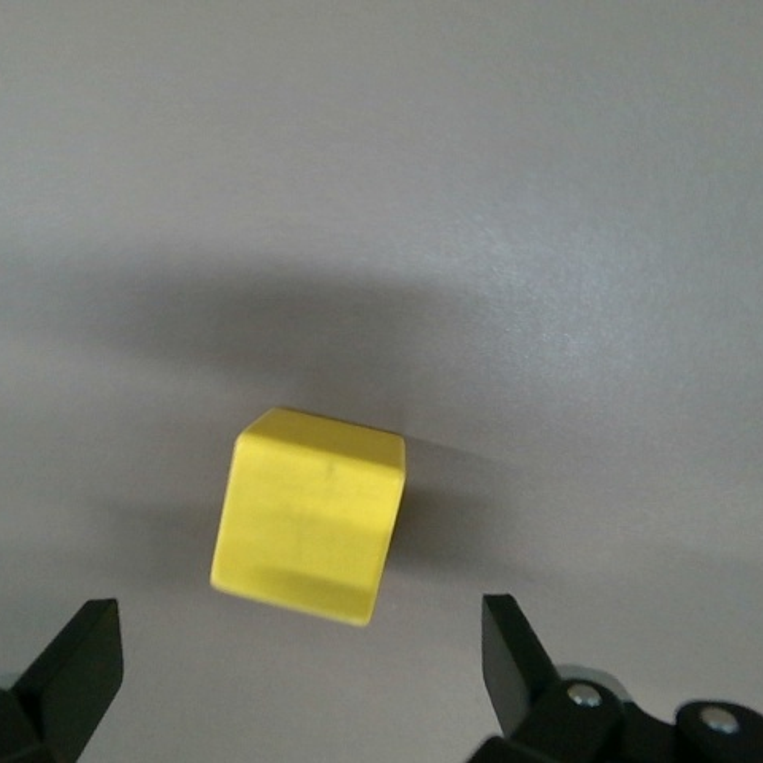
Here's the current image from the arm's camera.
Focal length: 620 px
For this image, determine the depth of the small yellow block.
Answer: 17.7 cm
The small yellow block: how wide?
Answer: 4.9 cm
